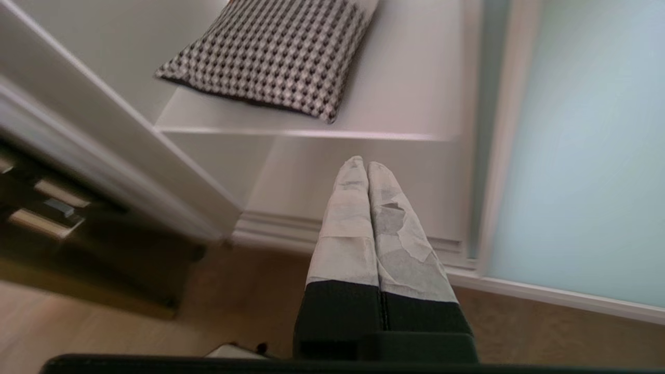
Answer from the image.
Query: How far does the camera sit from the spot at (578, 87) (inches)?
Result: about 11.5 inches
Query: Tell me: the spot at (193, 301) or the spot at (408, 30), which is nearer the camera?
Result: the spot at (408, 30)
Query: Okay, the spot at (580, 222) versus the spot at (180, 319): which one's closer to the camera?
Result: the spot at (580, 222)
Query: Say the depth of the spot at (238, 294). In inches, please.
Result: about 44.1 inches
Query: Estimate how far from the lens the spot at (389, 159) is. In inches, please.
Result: about 42.2 inches
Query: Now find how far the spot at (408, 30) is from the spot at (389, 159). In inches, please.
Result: about 17.2 inches
